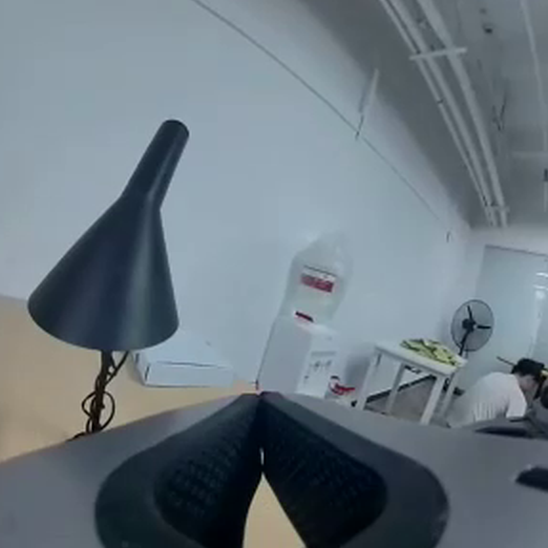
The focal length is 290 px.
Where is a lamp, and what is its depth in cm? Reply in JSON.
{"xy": [109, 285], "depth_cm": 22.7}
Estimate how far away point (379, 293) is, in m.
2.308
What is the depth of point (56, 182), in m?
0.886
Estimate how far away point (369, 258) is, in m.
2.126
